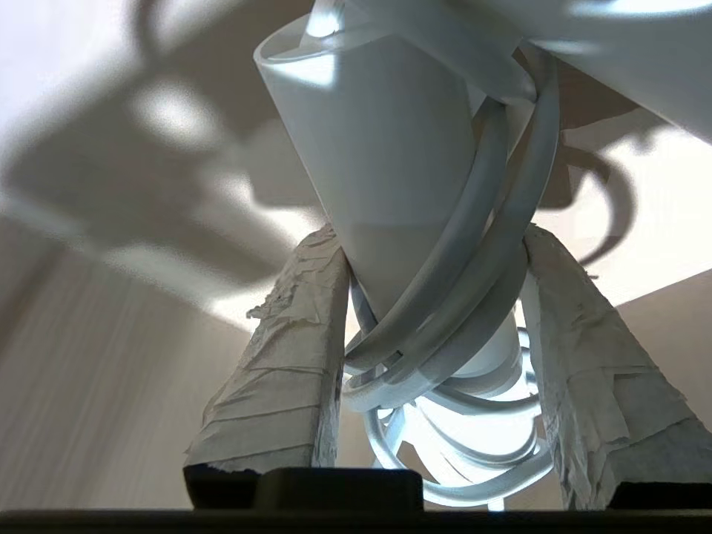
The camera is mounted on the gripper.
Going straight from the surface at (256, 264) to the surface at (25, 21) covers 111 mm.
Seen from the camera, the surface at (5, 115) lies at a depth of 156 mm.
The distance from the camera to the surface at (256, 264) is 212 mm.
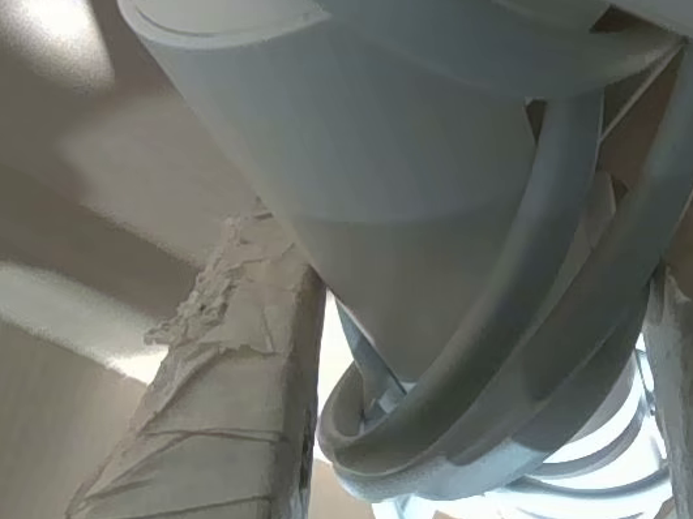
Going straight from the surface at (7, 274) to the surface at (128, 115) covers 60 mm.
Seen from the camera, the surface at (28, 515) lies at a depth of 184 mm.
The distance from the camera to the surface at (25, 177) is 159 mm.
